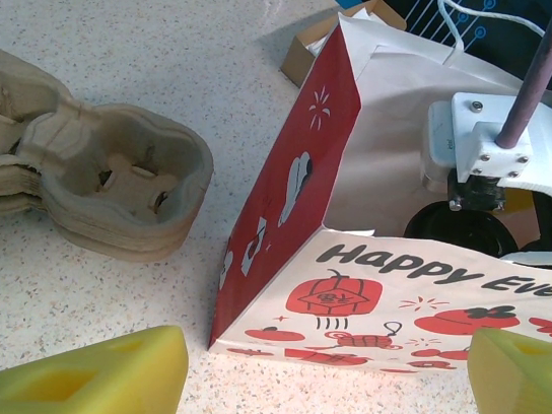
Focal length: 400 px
1. To move the lid at 464,228 toward the frame edge it is already nearest, should the wrist yaw left or right?
Left.
2. For the lid at 464,228 to come early in a sideways sweep across the picture, which side should the sweep start on, right or left?
Right.
